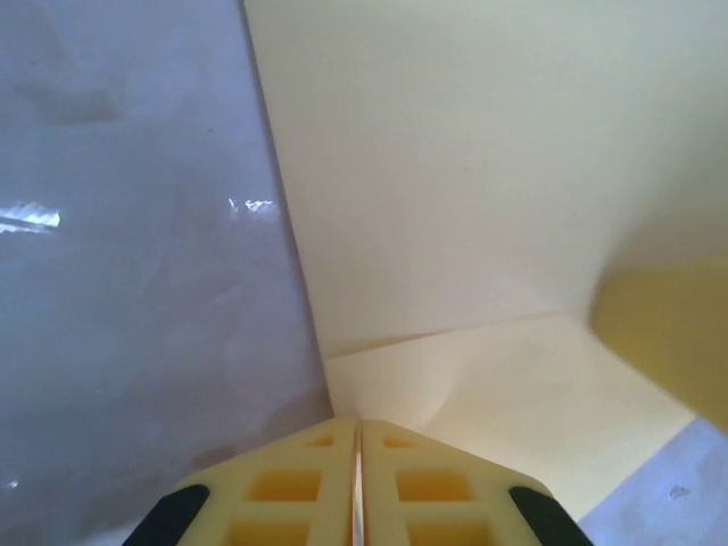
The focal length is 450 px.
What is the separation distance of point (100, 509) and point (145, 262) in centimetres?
4.8

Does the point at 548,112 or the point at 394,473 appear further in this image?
the point at 548,112

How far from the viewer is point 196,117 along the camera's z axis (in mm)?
77

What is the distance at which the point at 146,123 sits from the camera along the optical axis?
7.4 cm

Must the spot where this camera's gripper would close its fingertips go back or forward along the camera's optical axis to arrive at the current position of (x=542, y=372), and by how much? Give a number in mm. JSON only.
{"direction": "forward", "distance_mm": 33}

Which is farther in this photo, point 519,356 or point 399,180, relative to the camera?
point 519,356

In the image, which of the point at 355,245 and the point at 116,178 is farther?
the point at 355,245

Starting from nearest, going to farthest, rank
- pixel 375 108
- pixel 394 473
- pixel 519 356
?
pixel 394 473 < pixel 375 108 < pixel 519 356

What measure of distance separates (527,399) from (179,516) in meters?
0.10

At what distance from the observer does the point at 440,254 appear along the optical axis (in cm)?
10.5

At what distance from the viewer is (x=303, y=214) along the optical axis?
0.292ft

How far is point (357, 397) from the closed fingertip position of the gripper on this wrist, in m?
0.01

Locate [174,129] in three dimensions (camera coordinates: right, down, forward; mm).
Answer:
(-31, -25, 76)

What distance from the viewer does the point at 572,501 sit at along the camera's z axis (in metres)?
0.14

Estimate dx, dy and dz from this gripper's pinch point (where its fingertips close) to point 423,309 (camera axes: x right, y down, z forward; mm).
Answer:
(15, -26, 12)

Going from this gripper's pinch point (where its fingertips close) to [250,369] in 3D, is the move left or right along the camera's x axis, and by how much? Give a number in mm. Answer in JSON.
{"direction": "left", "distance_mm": 22}

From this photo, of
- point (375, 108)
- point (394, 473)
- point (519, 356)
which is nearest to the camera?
point (394, 473)

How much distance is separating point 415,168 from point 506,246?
33 mm

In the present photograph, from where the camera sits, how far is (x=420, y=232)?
102 millimetres

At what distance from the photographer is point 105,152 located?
0.07 metres

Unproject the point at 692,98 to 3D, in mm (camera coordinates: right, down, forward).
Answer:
(99, -53, 131)

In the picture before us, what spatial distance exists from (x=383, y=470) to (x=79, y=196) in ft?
0.21

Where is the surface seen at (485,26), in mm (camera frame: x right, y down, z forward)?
(28, -55, 98)

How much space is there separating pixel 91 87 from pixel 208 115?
0.02 m

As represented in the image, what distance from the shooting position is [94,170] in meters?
0.07

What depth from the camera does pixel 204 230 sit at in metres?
0.08
